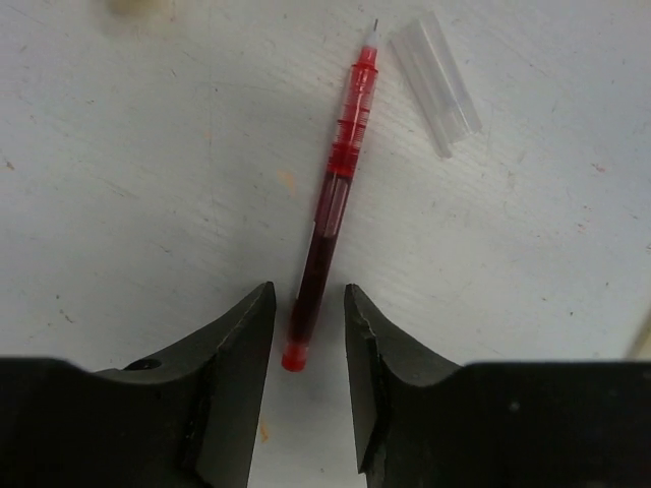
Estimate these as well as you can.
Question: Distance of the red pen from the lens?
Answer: 126 mm.

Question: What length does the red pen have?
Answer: 124 mm.

